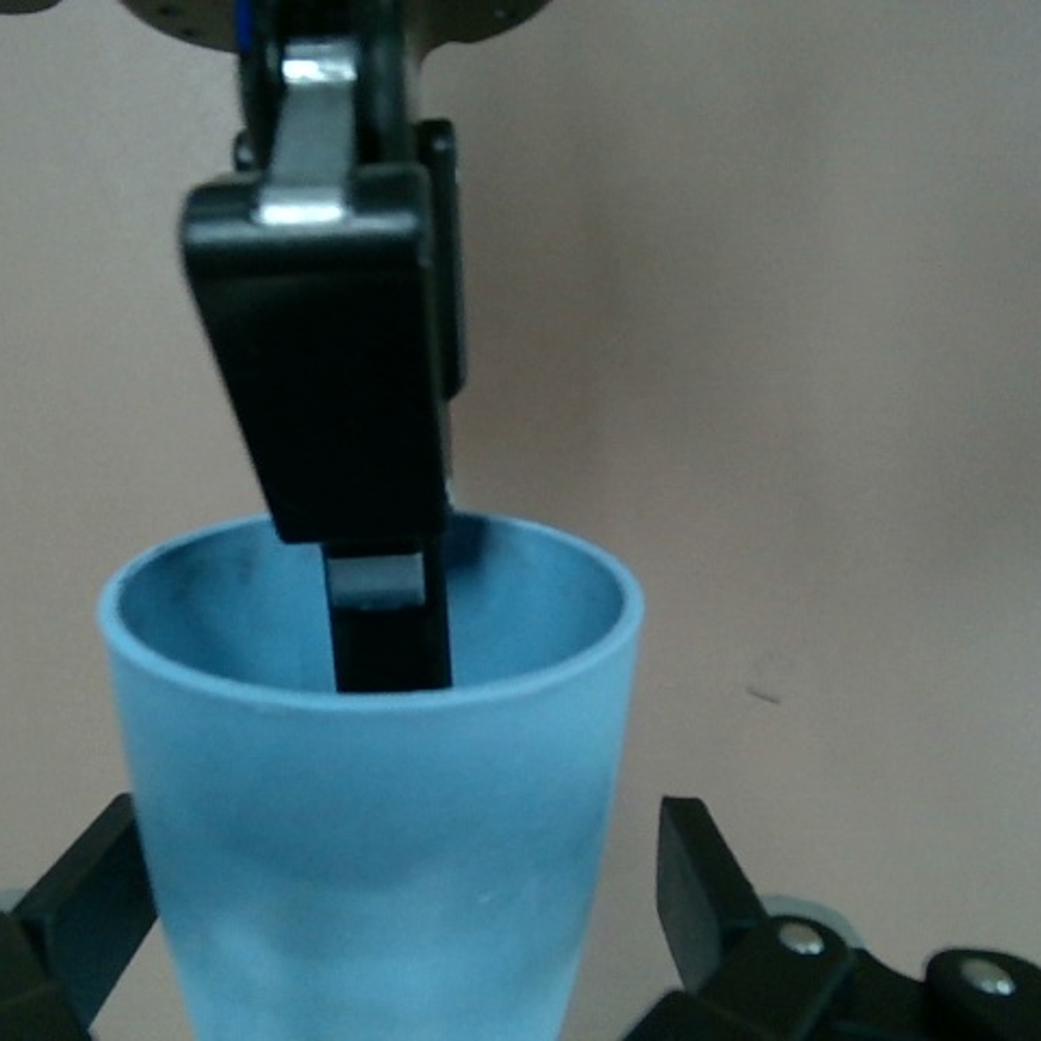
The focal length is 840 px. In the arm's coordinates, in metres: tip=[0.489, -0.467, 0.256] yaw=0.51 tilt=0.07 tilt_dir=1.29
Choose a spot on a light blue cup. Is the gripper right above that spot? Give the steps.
Light blue cup: at (376, 862)
Where the gripper would land: (409, 847)
Error right in the picture ≈ -0.004 m
Error up in the picture ≈ 0.020 m
Picture right, in the arm's axes = (cos(yaw), sin(yaw)) = (cos(0.51), sin(0.51)) = (0.873, 0.488)
Picture up, in the arm's axes = (-sin(yaw), cos(yaw)) = (-0.488, 0.873)
Move = error right × picture right + error up × picture up = -0.004 × (0.873, 0.488) + 0.020 × (-0.488, 0.873) = (-0.013, 0.016) m
Goal = tip + move = (0.489, -0.467) + (-0.013, 0.016) = (0.476, -0.451) m
Distance to move = √((-0.013)² + 0.016²) = 0.021 m
Lined up (within 0.02 m)? 0.021 ≥ 0.02, so no
